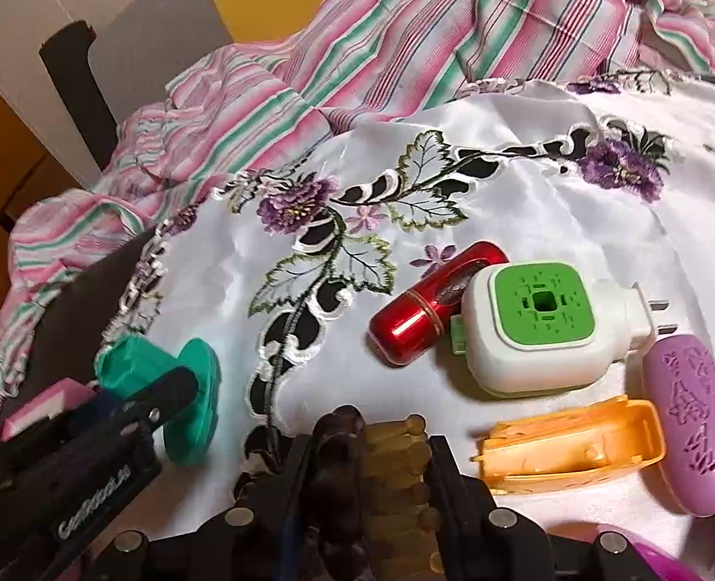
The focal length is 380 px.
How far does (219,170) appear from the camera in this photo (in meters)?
0.473

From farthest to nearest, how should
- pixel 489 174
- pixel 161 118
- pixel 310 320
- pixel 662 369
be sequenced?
pixel 161 118 → pixel 489 174 → pixel 310 320 → pixel 662 369

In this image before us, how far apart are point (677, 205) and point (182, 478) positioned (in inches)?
13.09

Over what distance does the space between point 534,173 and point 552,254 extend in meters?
0.069

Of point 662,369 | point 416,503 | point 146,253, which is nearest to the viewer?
point 416,503

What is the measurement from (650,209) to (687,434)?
14.0cm

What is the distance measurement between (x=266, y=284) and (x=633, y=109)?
33.9cm

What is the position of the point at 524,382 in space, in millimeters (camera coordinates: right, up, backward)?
(57, -30, -116)

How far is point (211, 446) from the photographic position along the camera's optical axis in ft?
0.578

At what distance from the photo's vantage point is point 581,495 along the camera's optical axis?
108mm

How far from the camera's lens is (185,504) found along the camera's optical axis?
160mm

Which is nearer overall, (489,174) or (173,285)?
(489,174)

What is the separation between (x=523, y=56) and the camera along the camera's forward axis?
0.355m

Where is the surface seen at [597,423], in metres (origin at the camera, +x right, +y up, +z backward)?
(0.090, -0.046, -0.113)

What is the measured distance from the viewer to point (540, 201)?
0.655 feet

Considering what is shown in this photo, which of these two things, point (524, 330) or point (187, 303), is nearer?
point (524, 330)

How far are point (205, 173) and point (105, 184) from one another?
345 millimetres

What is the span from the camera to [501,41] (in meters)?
0.361

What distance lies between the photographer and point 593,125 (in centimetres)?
20.5

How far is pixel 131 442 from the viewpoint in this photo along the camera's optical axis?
9.9 cm

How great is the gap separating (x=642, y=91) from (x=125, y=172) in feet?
2.684

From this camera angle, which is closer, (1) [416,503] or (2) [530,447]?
(1) [416,503]

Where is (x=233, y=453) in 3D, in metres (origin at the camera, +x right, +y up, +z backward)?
(-0.063, -0.079, -0.168)
